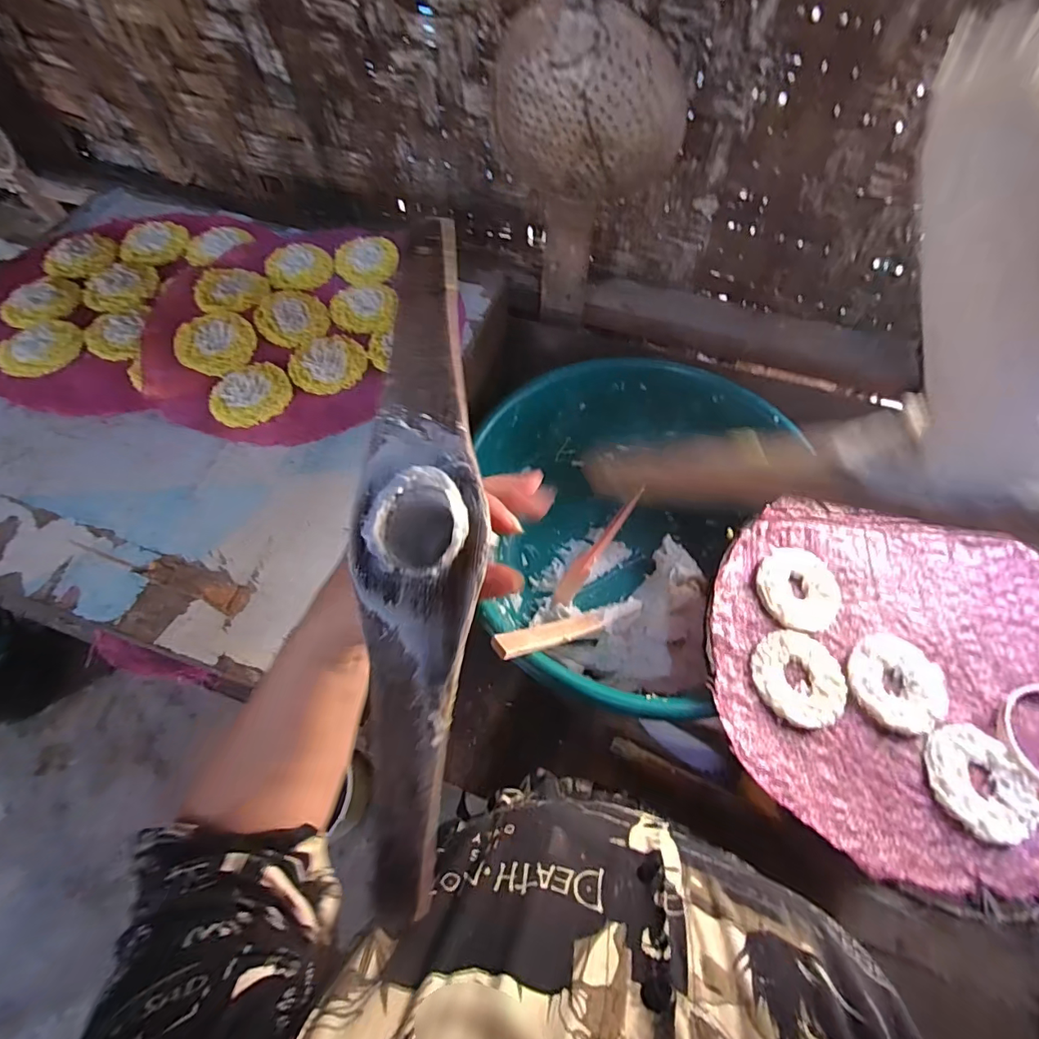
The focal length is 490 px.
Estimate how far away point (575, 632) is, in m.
0.515
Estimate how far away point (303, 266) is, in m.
0.593
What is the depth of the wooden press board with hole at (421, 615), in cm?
21.7
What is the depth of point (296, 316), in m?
0.549
